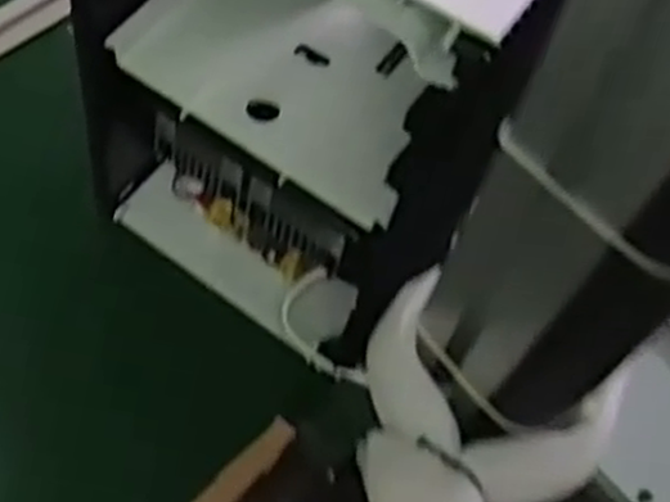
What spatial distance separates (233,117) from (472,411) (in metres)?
0.198

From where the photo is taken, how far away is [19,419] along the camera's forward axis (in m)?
0.658

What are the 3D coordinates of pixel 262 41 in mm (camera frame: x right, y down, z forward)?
(-41, -116, 525)

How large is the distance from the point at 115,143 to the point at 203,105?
0.178 meters

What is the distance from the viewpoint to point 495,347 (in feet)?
1.191

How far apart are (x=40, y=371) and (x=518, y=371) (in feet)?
1.347

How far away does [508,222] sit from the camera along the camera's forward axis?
30.3 cm

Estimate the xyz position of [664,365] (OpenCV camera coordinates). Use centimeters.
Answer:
(18.6, 6.4, 62.6)

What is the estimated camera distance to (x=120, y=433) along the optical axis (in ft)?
2.159

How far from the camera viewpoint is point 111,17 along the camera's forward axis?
1.619 feet

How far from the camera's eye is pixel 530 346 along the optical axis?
0.341 metres

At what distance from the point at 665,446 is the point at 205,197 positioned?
1.028ft

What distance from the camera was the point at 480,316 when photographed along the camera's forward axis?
14.09 inches

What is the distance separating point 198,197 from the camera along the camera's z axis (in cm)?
66.1

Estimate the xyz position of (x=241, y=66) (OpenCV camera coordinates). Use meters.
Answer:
(-0.052, -0.101, 0.516)

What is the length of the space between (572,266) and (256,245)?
0.384m

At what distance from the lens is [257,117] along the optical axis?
501mm
